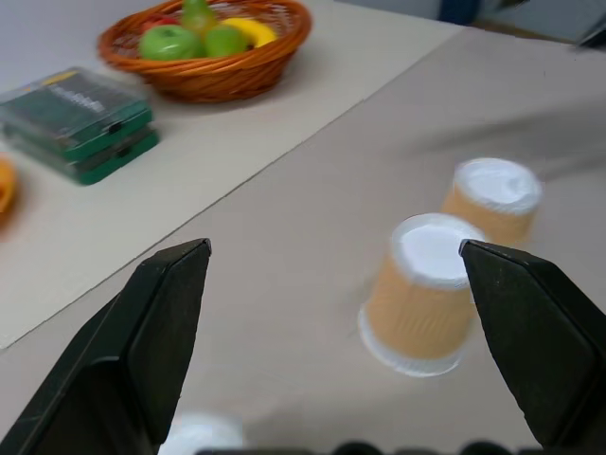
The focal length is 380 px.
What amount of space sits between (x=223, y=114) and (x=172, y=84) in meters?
0.066

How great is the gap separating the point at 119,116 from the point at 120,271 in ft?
0.565

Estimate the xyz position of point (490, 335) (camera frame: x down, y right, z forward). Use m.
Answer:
(0.026, 0.045, 0.090)

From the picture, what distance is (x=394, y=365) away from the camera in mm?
233

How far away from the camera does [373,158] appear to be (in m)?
0.388

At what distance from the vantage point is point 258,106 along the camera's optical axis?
467mm

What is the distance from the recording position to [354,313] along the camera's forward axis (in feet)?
0.860

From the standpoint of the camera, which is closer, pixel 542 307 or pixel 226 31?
pixel 542 307

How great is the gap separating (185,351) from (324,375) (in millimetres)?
169

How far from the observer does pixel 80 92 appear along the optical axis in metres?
0.410

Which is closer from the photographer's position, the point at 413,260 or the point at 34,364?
the point at 413,260

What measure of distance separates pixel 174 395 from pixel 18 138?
44.5 cm

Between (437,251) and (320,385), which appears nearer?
(437,251)

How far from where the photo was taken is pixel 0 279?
0.298 meters

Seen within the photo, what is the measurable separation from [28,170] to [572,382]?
1.609 ft

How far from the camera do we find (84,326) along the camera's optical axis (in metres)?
0.063

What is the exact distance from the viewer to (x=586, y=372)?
60 mm

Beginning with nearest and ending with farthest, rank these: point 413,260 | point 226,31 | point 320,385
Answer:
point 413,260 → point 320,385 → point 226,31

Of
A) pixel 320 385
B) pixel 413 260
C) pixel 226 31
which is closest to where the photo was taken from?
pixel 413 260

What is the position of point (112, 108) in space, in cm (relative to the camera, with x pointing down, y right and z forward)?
(-12.3, -19.7, 38.2)

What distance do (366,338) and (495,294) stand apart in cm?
17.0

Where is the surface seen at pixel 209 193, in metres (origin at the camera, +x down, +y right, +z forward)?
(-0.033, -0.090, 0.360)

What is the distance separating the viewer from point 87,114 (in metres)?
0.376
